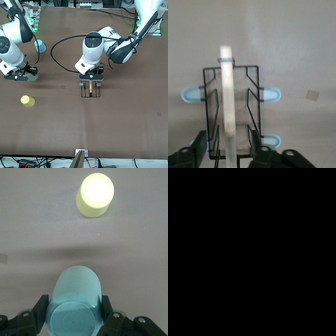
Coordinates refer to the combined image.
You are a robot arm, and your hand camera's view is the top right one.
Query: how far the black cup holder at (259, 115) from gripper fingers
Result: 0.186m.
